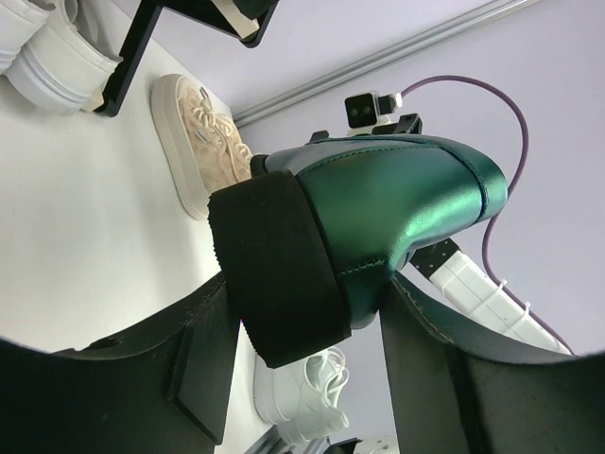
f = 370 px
Measure how far the surface at x=487, y=267 and the surface at x=156, y=422 are from each other.
(A) 81.8 cm
(B) 268.8 cm
(C) 45.1 cm
(D) 148.3 cm
(A)
Which one is more distant from the lens: the surface at x=471, y=309 or the surface at x=476, y=68?
(A) the surface at x=476, y=68
(B) the surface at x=471, y=309
(A)
How far from the camera would you say the surface at x=487, y=267 is?
(A) 77.5 cm
(B) 20.6 cm
(C) 10.6 cm
(D) 39.9 cm
(A)
